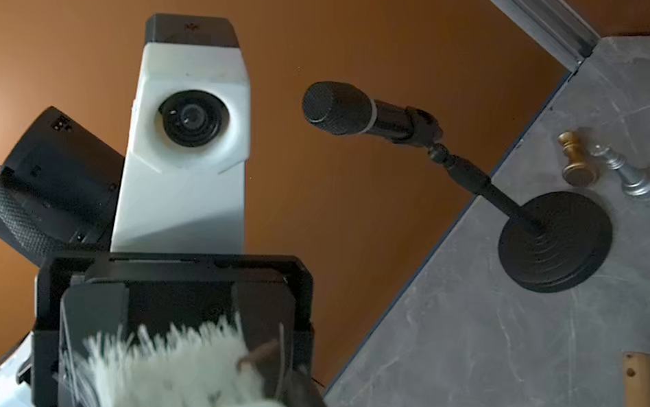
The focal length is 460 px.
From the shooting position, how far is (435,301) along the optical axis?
698 mm

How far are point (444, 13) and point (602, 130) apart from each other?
0.781ft

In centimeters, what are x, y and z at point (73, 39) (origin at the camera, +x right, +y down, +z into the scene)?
(-34.5, -21.0, 55.7)

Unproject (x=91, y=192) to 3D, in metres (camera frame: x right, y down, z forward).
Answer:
(-0.117, -0.004, 0.213)

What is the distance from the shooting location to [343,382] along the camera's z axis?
752mm

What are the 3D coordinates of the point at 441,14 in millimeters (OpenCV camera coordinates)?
(162, -259, 713)

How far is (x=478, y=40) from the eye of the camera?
2.431ft

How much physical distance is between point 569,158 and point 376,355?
341 mm

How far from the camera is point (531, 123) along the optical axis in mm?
801

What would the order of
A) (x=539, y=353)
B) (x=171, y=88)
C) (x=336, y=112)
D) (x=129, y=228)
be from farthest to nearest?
(x=539, y=353) > (x=336, y=112) > (x=129, y=228) > (x=171, y=88)

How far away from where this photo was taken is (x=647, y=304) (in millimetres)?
514

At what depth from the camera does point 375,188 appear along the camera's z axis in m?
0.759

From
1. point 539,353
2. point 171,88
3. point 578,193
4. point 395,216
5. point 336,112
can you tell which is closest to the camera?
point 171,88

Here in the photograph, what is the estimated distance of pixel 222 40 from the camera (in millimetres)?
134

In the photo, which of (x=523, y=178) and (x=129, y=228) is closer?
(x=129, y=228)

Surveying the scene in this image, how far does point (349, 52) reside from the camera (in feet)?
2.252

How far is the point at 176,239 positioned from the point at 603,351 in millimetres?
475

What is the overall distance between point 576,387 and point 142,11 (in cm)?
61.4

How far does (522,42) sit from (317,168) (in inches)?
13.74

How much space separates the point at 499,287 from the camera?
638 millimetres

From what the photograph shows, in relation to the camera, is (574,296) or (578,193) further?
(578,193)

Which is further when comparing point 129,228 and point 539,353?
point 539,353

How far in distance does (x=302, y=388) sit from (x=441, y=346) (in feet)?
1.940
